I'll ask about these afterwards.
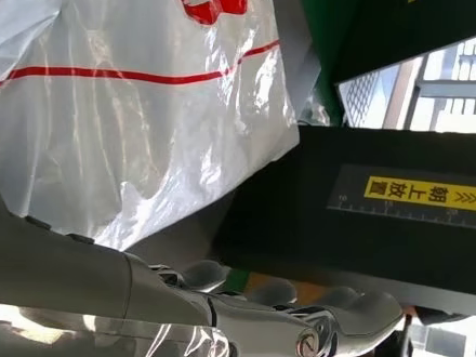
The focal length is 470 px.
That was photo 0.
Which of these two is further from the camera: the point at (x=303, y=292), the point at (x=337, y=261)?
Looks like the point at (x=303, y=292).
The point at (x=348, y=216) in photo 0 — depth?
About 39.1 centimeters from the camera.
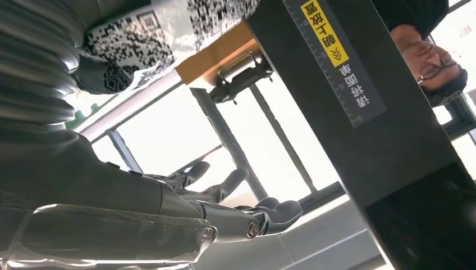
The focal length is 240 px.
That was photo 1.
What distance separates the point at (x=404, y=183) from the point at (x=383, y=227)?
It comes to 8.4 centimeters.
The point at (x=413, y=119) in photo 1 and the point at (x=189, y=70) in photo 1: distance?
Around 41.1 centimeters.
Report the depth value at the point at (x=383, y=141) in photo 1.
Around 38.0 centimeters.
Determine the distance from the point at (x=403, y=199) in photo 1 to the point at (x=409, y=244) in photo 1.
roughly 8.4 centimeters
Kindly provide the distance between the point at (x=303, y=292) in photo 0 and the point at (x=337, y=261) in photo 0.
Approximately 10.4 centimeters.
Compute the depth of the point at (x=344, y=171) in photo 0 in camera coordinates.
It's roughly 41.6 centimeters from the lens.
